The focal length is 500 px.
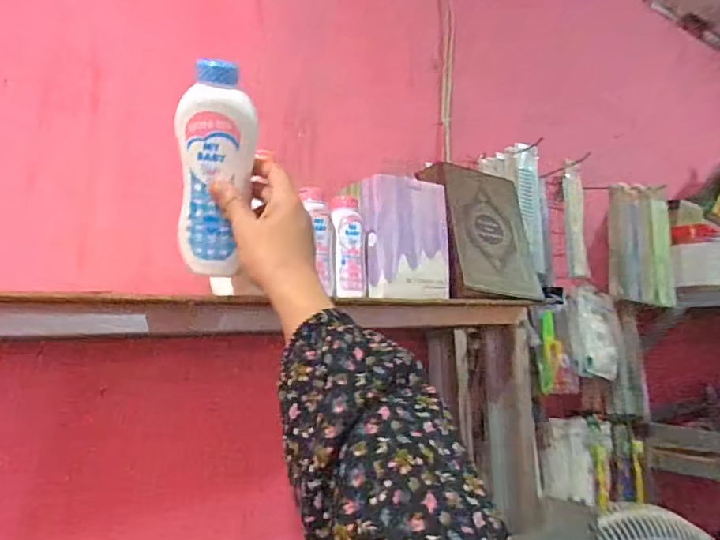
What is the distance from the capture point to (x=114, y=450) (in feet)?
2.068

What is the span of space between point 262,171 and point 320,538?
282 millimetres

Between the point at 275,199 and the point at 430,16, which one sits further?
the point at 430,16

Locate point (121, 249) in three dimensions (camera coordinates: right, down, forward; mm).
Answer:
(-310, -26, 651)

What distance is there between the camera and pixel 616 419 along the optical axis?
1.066 m

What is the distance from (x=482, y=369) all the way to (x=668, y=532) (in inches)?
17.82

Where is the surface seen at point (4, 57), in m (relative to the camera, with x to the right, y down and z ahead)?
(-0.427, -0.256, 0.601)

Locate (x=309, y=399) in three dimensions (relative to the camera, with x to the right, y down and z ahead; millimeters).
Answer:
(-31, 79, 305)

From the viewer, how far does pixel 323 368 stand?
31.2 centimetres

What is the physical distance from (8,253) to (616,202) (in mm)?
1114

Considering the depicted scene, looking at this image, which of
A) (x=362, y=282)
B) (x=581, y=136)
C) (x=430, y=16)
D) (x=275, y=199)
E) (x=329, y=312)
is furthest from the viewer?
(x=581, y=136)

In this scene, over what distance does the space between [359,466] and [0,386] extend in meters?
0.512

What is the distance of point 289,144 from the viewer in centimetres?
81.6

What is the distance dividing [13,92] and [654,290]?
1.146m

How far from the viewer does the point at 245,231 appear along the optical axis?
0.381 m

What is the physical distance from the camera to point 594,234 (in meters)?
1.140

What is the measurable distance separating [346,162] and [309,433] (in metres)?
0.614

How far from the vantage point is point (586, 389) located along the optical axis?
1118 mm

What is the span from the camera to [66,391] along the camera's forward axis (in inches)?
23.81

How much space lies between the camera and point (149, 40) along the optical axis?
715 mm

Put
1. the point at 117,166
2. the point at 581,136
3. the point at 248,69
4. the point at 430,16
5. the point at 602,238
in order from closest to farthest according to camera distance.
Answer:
the point at 117,166, the point at 248,69, the point at 430,16, the point at 602,238, the point at 581,136

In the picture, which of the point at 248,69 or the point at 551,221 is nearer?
the point at 248,69

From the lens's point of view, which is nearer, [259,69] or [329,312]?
[329,312]
